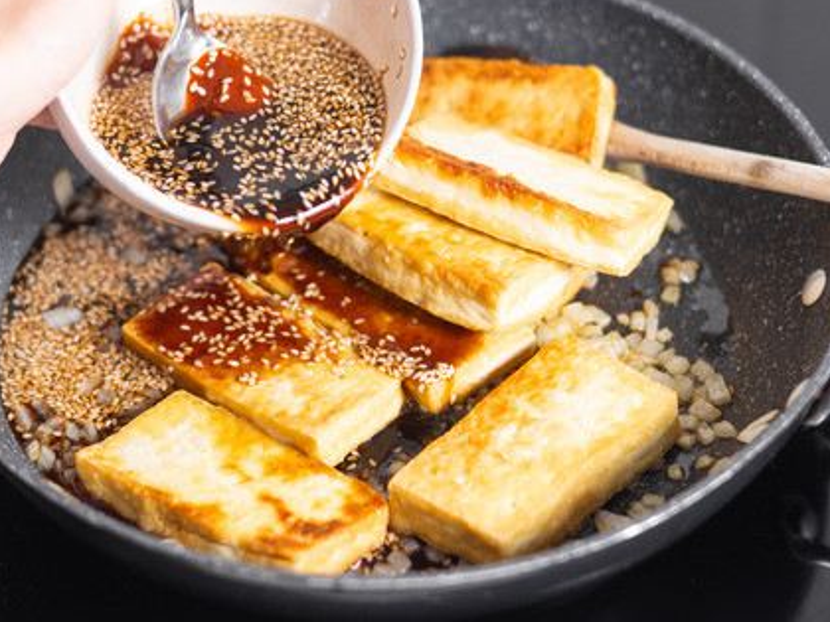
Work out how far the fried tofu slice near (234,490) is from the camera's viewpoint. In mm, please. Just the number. 525
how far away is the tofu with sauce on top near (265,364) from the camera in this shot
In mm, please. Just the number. 565
